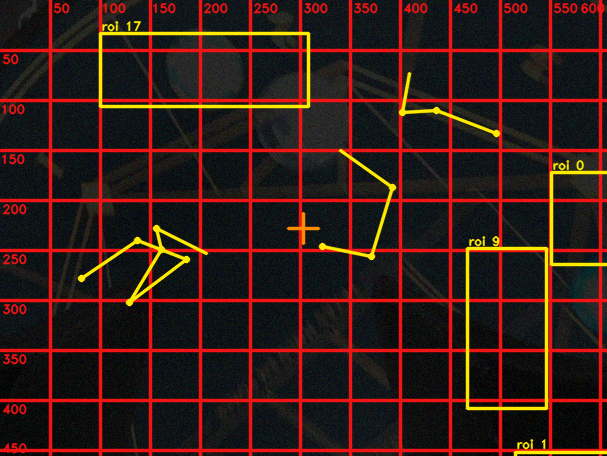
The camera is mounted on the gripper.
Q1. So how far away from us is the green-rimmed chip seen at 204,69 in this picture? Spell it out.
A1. twenty-two centimetres

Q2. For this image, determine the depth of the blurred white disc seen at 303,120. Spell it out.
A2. twenty-three centimetres

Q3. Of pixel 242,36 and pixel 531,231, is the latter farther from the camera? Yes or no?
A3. yes

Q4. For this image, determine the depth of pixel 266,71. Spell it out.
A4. twenty-two centimetres

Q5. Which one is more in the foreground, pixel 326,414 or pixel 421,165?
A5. pixel 421,165

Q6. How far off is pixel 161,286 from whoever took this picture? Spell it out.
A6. twenty-five centimetres

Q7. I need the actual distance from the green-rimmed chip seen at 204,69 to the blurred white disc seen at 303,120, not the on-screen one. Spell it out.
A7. six centimetres

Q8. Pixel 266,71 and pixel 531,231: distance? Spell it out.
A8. eighteen centimetres

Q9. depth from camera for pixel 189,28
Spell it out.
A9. twenty-one centimetres

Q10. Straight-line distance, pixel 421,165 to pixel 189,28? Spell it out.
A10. fifteen centimetres

